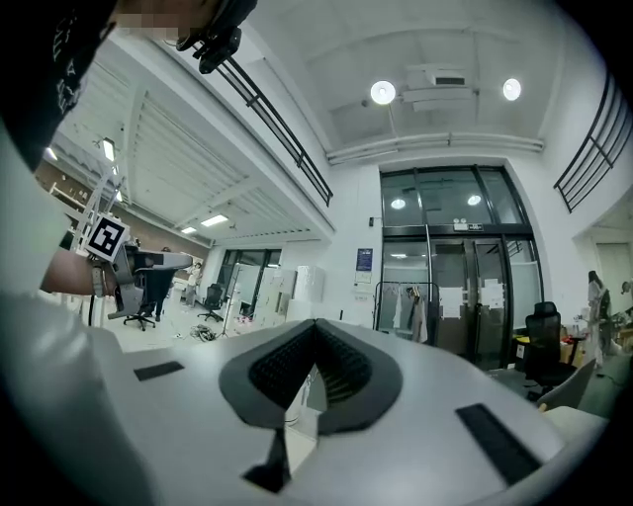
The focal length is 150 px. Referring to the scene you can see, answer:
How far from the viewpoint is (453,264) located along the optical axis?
211.9 cm

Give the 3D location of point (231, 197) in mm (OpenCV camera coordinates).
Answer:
(-1379, -844, 2169)

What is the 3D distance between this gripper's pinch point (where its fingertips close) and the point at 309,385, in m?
1.972

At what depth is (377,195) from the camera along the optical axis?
3041 mm

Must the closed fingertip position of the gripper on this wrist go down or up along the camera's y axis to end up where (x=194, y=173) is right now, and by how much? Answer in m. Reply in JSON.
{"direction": "up", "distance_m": 1.367}

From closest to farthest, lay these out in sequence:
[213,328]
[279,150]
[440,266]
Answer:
[279,150] → [440,266] → [213,328]

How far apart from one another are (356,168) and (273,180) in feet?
8.967

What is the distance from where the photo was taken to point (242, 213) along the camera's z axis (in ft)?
10.211

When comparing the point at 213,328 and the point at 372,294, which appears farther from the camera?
the point at 213,328

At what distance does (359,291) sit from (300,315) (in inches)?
43.19

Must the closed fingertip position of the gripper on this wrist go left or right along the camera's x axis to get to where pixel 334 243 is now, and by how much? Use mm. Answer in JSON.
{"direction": "right", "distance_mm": 377}

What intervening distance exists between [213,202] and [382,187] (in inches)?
148.57

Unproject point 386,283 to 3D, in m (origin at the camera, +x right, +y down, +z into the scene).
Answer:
(1.220, 0.602, 2.462)

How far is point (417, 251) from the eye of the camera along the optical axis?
2.510 meters

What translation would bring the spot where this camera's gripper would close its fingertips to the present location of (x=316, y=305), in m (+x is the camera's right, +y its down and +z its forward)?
(-0.009, 0.941, 2.406)

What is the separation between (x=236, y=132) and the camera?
1.217 meters

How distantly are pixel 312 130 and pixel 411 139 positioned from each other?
2.384 m

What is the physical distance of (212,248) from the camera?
531.0 centimetres

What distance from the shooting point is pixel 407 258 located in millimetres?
2556

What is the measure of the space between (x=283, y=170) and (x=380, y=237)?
2.029 meters

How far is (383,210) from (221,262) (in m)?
5.505

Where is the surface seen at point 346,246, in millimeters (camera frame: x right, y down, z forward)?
(589, -49, 2923)

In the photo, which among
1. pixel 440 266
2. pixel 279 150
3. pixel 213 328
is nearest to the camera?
pixel 279 150

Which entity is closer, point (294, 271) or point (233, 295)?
point (294, 271)

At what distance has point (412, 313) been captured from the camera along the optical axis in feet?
6.827

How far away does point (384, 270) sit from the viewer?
268.6cm

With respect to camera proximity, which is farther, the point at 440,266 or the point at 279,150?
the point at 440,266
